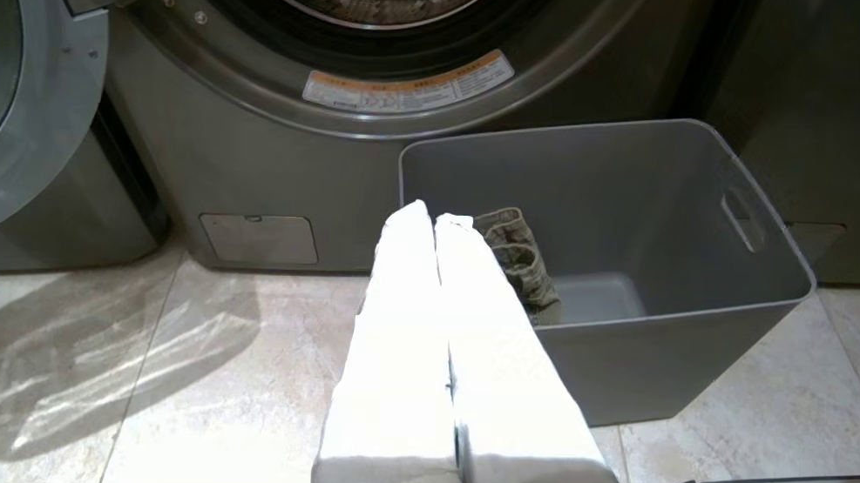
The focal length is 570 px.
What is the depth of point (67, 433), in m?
0.772
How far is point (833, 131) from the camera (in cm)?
63.1
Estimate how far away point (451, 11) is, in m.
0.689
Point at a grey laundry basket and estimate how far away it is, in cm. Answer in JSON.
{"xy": [676, 264], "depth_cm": 74.3}
